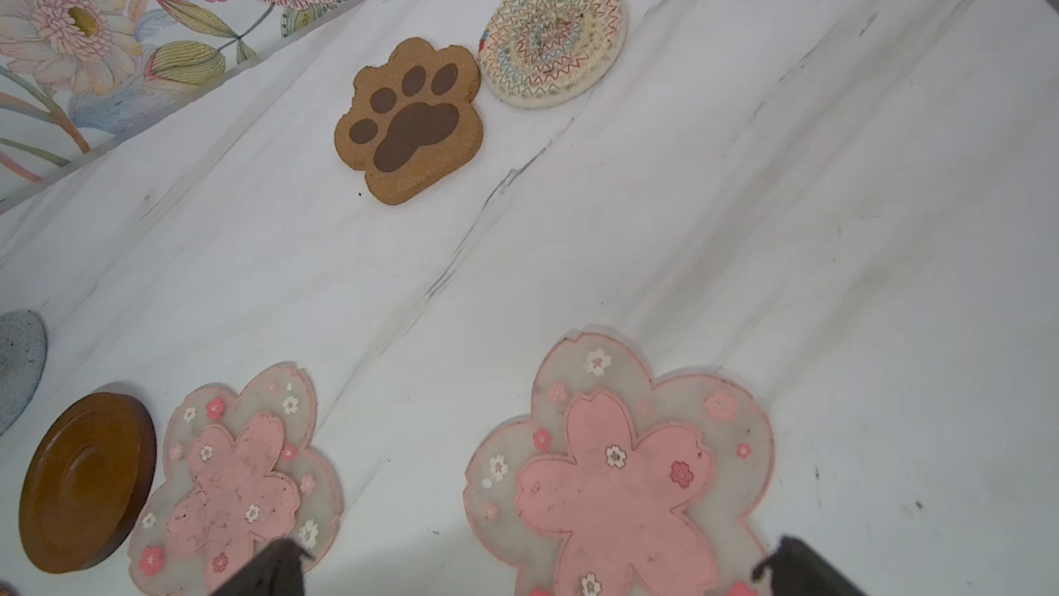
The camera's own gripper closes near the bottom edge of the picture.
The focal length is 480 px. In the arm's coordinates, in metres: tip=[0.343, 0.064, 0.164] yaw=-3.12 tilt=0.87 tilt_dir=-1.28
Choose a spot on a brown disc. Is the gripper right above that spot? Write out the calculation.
Brown disc: pixel (87, 484)
Where the gripper would land: (621, 518)
Gap right in the picture ≈ -0.364 m
Gap up in the picture ≈ 0.017 m
Picture right, in the arm's axes = (cos(yaw), sin(yaw)) = (cos(-3.12), sin(-3.12)) = (-1.000, -0.022)
Picture up, in the arm's axes = (-sin(yaw), cos(yaw)) = (0.022, -1.000)
Move = gap right * picture right + gap up * picture up = -0.364 * (-1.000, -0.022) + 0.017 * (0.022, -1.000) = (0.364, -0.009) m
New position = tip + move = (0.343, 0.064) + (0.364, -0.009) = (0.707, 0.055) m
Length of the move = sqrt(0.364^2 + (-0.009)^2) = 0.364 m
Lined up (within 0.02 m)? 0.364 >= 0.02, so no
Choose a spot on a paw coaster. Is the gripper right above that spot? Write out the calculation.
Paw coaster: pixel (408, 133)
Where the gripper would land: (621, 518)
Gap right in the picture ≈ -0.130 m
Gap up in the picture ≈ 0.233 m
Picture right, in the arm's axes = (cos(yaw), sin(yaw)) = (cos(-3.12), sin(-3.12)) = (-1.000, -0.022)
Picture up, in the arm's axes = (-sin(yaw), cos(yaw)) = (0.022, -1.000)
Move = gap right * picture right + gap up * picture up = -0.130 * (-1.000, -0.022) + 0.233 * (0.022, -1.000) = (0.135, -0.230) m
New position = tip + move = (0.343, 0.064) + (0.135, -0.230) = (0.478, -0.166) m
Length of the move = sqrt(0.135^2 + (-0.230)^2) = 0.267 m
Lined up (within 0.02 m)? 0.267 >= 0.02, so no
